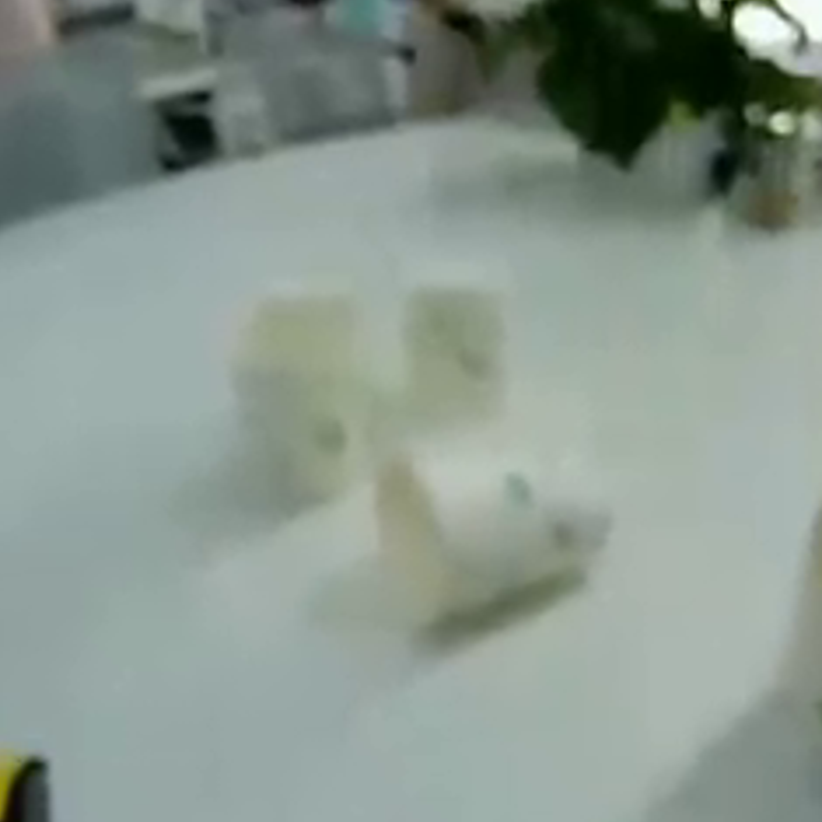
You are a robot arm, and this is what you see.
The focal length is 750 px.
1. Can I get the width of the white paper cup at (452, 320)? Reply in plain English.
Probably around 5.6 centimeters.
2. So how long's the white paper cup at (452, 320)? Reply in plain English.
Probably 8.2 centimeters.
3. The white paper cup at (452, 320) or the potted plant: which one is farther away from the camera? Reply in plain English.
The potted plant is further.
